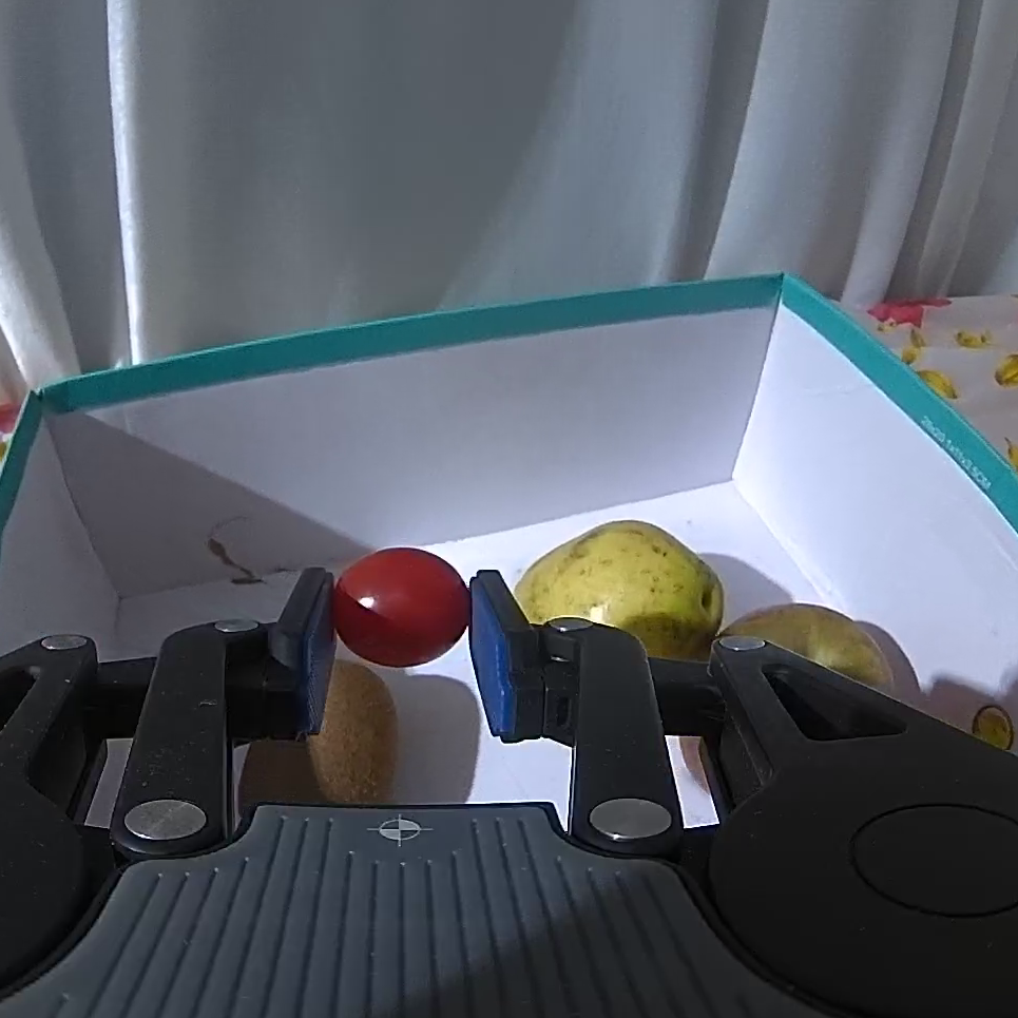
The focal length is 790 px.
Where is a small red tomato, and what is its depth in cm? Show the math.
Pixel: (403, 606)
Endpoints: (400, 548), (400, 666)
Size in the image = 666 − 548 = 118 px
Real size ≈ 2.1 cm
Depth = focal length × real size / size in the image = 790 × 2.1 / 118 = 14.1 cm
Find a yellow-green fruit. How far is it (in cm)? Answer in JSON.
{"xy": [632, 577], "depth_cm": 23.4}
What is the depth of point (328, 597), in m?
0.125
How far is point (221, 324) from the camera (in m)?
0.401
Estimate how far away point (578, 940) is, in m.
0.047
